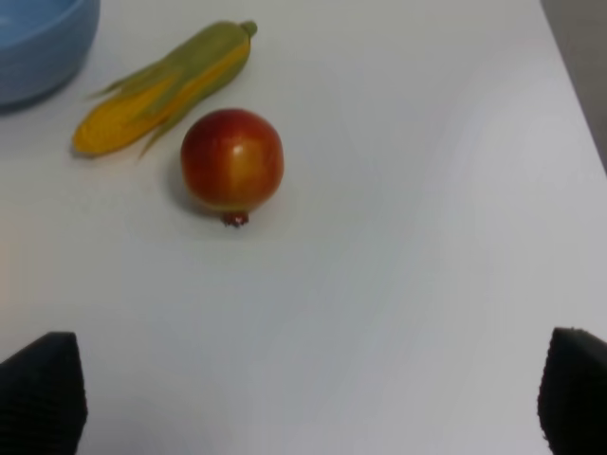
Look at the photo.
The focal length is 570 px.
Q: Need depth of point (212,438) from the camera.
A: 353 mm
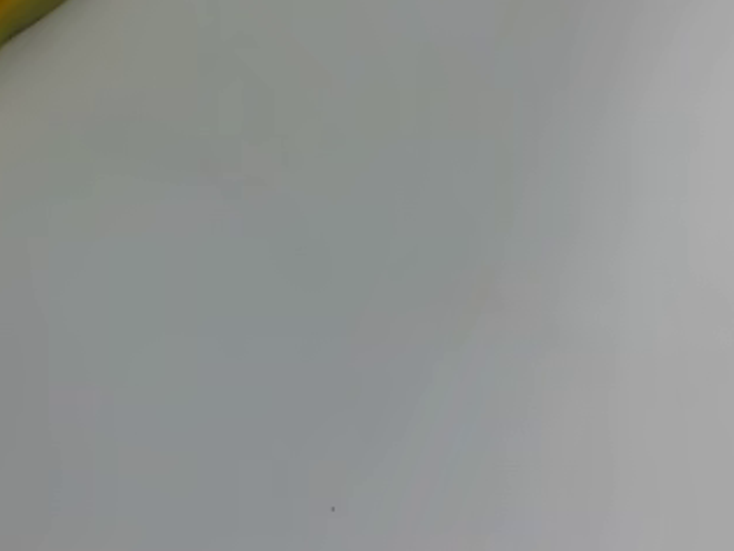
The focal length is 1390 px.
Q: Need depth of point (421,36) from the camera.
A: 536 mm
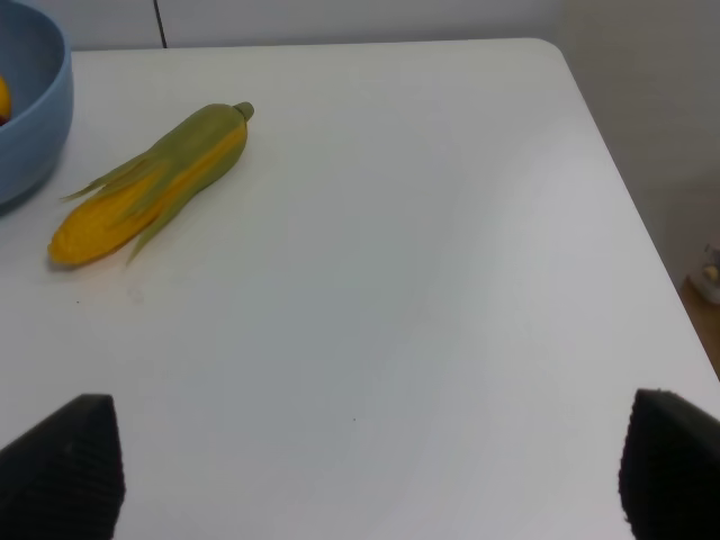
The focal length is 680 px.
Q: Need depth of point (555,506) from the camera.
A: 380 mm
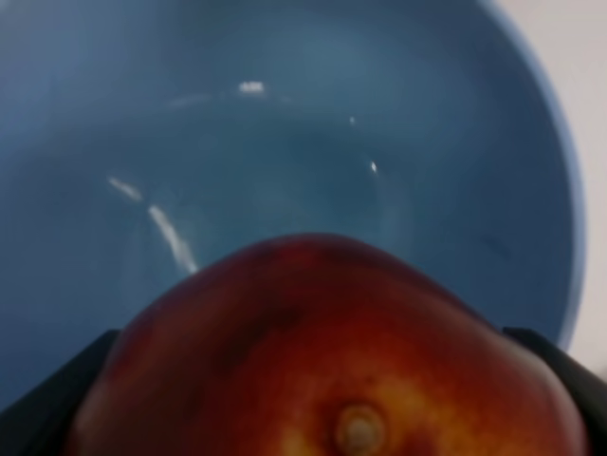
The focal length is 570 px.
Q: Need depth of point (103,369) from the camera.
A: 98 mm
